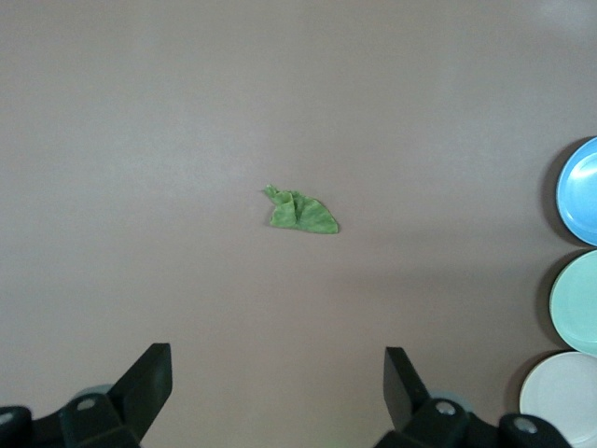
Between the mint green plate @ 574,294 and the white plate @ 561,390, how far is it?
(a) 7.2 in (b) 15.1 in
a

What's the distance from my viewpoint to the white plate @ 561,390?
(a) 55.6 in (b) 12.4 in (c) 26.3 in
c

